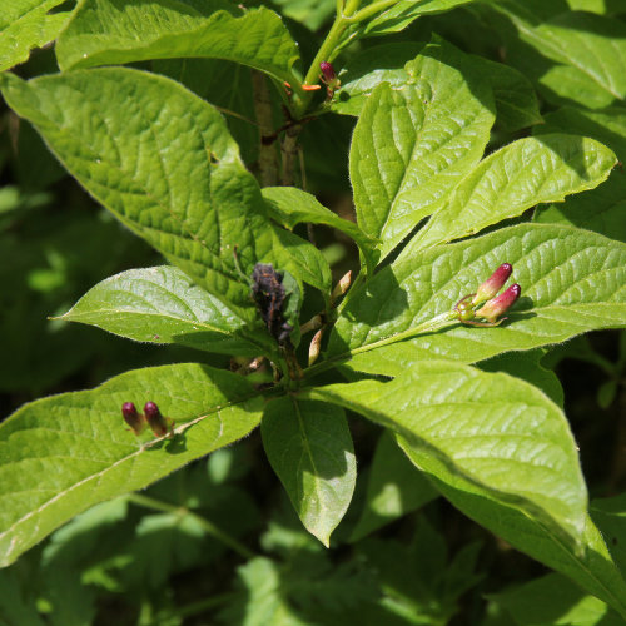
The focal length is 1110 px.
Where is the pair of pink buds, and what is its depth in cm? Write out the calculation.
Pixel: (488, 299)
Edges: (461, 322), (512, 271)
Size in the image = √((512 - 461)² + (322 - 271)²) = 72 px
Real size ≈ 1.9 cm
Depth = focal length × real size / size in the image = 1110 × 1.9 / 72 = 29.3 cm
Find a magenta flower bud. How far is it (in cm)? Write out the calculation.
Pixel: (500, 304)
Edges: (477, 316), (521, 288)
Size in the image = √((521 - 477)² + (316 - 288)²) = 52 px
Real size ≈ 1.3 cm
Depth = focal length × real size / size in the image = 1110 × 1.3 / 52 = 27.8 cm
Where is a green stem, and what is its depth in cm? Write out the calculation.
Pixel: (387, 341)
Edges: (304, 373), (457, 314)
Size in the image = √((457 - 304)² + (373 - 314)²) = 164 px
Real size ≈ 4.3 cm
Depth = focal length × real size / size in the image = 1110 × 4.3 / 164 = 29.1 cm
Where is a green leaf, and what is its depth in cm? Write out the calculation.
Pixel: (481, 437)
Edges: (321, 387), (586, 492)
Size in the image = √((586 - 321)² + (492 - 387)²) = 285 px
Real size ≈ 6.4 cm
Depth = focal length × real size / size in the image = 1110 × 6.4 / 285 = 24.9 cm
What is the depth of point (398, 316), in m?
0.29
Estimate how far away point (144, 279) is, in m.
0.31
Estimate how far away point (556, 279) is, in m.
0.29
